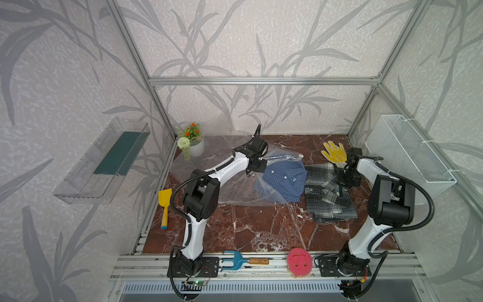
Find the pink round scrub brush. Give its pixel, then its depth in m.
(299, 261), 0.733 m
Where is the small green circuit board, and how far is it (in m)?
(192, 282), 0.720 m
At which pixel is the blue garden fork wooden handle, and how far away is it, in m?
(239, 261), 0.745 m
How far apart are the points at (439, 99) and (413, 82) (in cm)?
14.0
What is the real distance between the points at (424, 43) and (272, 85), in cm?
64.2
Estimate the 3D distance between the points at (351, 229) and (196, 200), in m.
0.720
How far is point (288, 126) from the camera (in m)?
1.233
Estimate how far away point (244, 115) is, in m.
1.158
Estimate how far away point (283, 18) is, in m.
0.772
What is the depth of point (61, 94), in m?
0.545
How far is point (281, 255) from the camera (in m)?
0.803
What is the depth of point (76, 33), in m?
0.594
